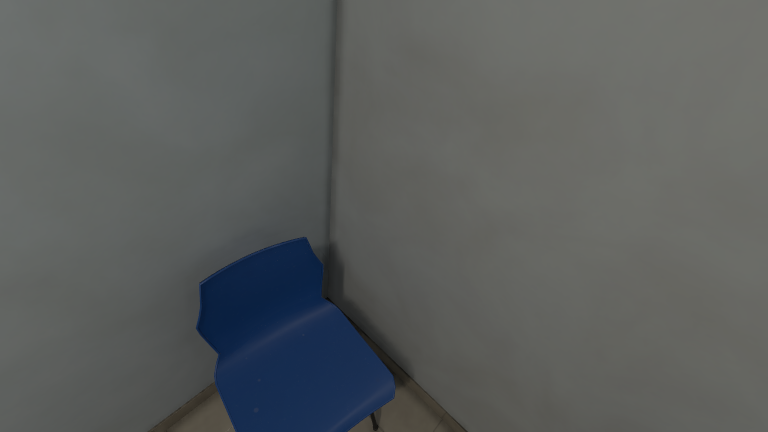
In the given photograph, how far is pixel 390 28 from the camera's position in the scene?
81.9 cm

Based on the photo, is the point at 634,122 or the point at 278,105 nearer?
the point at 634,122

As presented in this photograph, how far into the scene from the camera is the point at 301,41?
2.882 feet

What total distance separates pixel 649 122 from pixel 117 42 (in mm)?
915

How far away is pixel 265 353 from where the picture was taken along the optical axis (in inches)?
46.13

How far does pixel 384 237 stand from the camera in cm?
121.5

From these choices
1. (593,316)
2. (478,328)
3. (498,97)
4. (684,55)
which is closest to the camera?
(684,55)

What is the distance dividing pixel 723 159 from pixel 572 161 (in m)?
0.21

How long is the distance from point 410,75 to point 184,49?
1.596 ft

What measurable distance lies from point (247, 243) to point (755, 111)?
3.892 ft

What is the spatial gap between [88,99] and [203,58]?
0.727ft

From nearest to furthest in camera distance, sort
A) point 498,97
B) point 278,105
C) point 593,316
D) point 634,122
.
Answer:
point 634,122 → point 498,97 → point 593,316 → point 278,105

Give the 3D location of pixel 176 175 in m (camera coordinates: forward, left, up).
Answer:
(0.825, 0.494, 0.096)

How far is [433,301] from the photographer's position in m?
1.19

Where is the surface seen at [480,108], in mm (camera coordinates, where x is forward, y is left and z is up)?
(754, -210, 234)

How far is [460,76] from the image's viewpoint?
752 millimetres

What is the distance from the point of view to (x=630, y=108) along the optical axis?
572 mm

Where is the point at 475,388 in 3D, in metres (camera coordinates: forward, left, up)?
(1.245, -0.329, -0.621)

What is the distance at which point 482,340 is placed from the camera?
109.9cm

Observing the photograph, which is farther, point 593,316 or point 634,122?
point 593,316

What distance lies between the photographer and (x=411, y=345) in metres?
1.43

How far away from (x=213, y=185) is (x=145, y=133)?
219mm

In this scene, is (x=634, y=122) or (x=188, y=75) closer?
(x=634, y=122)
